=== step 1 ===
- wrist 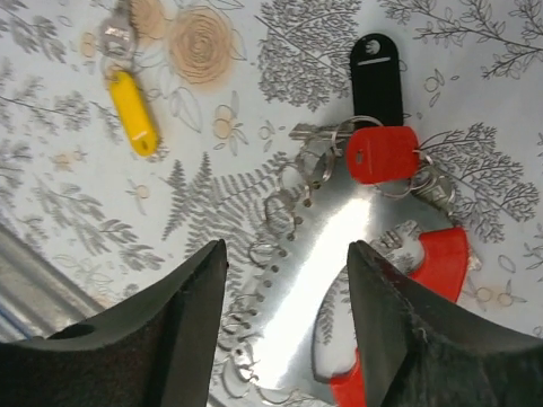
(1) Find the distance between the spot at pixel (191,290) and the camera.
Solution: About 10 cm.
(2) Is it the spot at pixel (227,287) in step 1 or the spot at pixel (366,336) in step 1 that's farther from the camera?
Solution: The spot at pixel (227,287) in step 1.
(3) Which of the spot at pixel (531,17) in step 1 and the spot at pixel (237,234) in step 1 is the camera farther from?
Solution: The spot at pixel (237,234) in step 1.
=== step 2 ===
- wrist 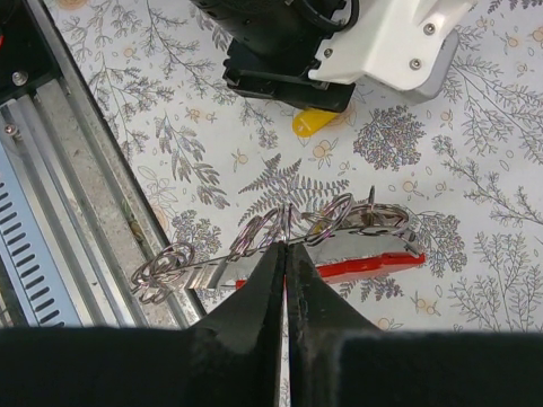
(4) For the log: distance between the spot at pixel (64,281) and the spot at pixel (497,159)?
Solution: About 38 cm.
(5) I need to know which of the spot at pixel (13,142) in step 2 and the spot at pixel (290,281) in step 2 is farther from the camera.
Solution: The spot at pixel (13,142) in step 2.
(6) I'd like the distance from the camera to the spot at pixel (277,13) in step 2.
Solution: About 25 cm.
